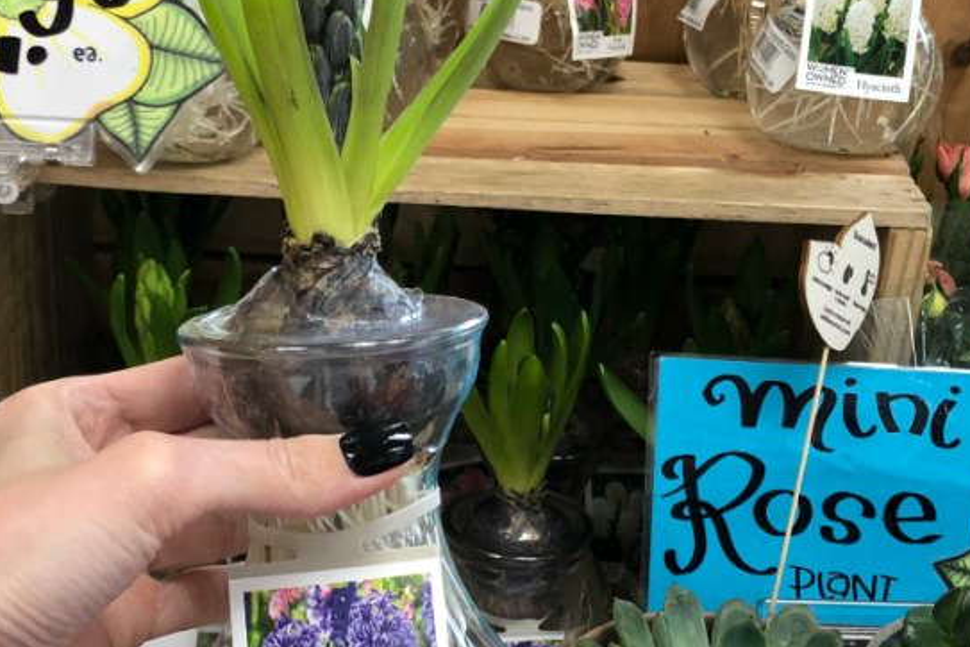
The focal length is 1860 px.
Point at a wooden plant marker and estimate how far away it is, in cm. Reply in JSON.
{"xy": [835, 324], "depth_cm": 54.5}
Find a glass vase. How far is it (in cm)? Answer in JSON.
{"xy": [397, 522], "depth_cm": 43.6}
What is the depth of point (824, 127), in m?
0.619
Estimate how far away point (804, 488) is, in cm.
58.7
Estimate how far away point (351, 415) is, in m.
0.419
